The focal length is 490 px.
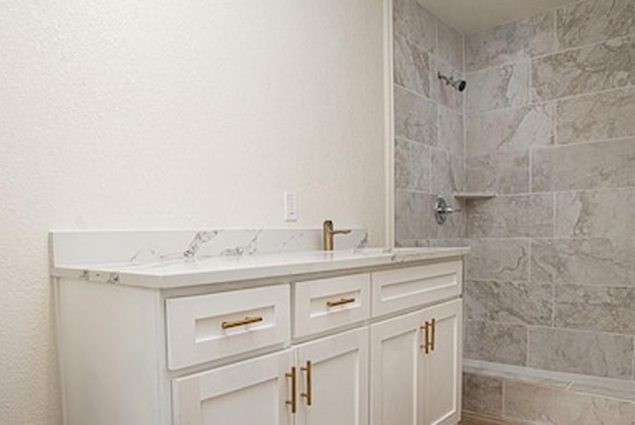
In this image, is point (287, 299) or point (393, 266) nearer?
point (287, 299)

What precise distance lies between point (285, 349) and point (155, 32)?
1.10 meters

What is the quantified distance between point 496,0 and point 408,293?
196 cm

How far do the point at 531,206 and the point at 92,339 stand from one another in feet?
9.03

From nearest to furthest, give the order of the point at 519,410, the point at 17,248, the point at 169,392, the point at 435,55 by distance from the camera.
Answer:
the point at 169,392
the point at 17,248
the point at 519,410
the point at 435,55

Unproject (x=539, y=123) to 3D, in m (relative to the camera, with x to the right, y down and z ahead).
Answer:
(1.29, -0.50, 3.18)

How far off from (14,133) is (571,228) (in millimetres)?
2898

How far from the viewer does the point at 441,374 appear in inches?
82.4

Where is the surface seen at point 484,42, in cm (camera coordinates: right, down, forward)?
(103, -105, 341)

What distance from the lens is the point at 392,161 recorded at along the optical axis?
2744 mm

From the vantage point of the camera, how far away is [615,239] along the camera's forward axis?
9.61 ft

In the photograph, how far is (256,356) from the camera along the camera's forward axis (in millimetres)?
1230

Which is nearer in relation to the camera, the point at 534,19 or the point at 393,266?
the point at 393,266

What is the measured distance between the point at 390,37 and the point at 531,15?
1014mm

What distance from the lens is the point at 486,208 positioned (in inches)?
132

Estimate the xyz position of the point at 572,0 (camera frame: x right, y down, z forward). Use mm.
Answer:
(1389, -1150, 3086)

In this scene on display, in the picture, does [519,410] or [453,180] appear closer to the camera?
[519,410]

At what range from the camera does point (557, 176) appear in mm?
3115

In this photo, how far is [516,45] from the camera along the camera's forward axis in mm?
3290

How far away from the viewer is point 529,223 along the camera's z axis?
3.19m

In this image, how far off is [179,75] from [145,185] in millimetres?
409

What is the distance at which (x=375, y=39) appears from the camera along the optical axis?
8.83ft

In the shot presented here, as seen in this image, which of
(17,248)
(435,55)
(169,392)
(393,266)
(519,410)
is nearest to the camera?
(169,392)
